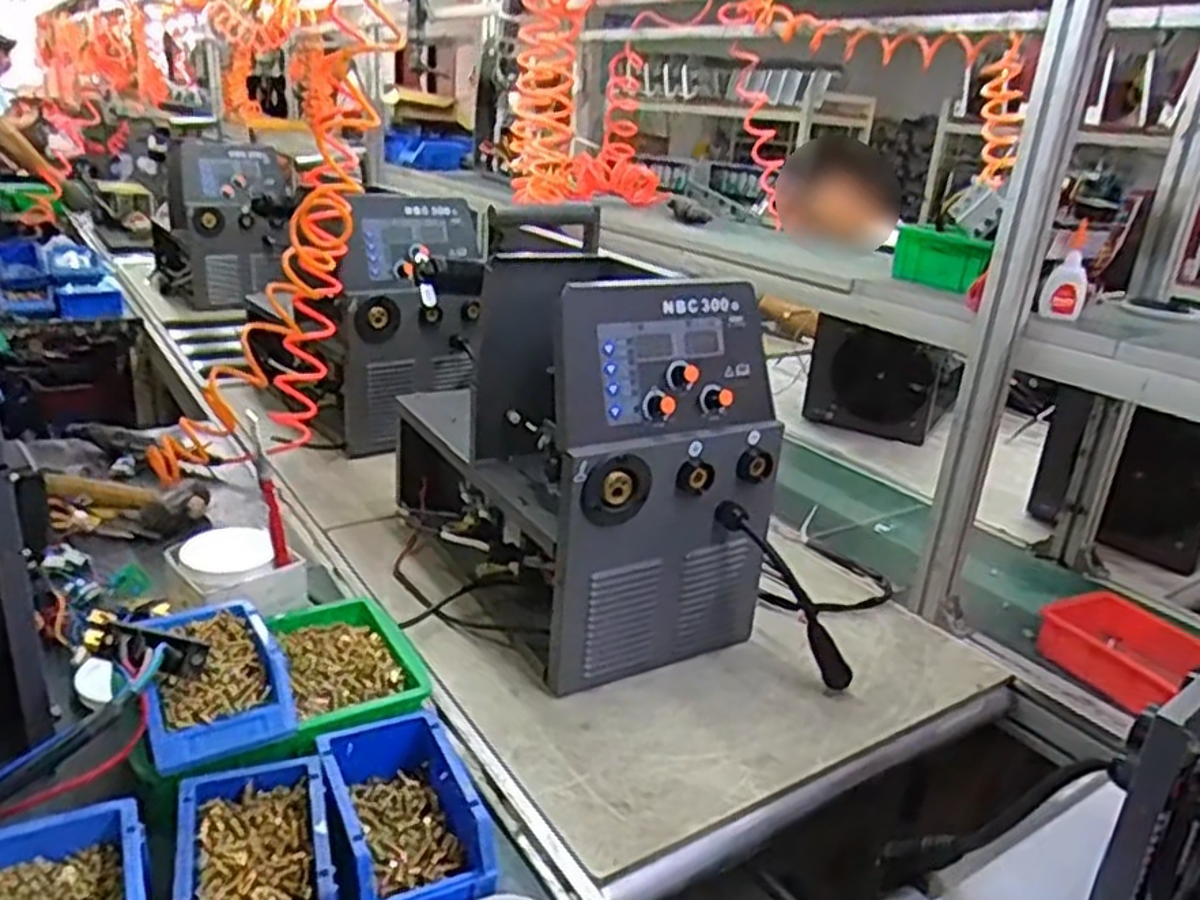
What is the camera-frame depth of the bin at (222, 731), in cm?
74.8
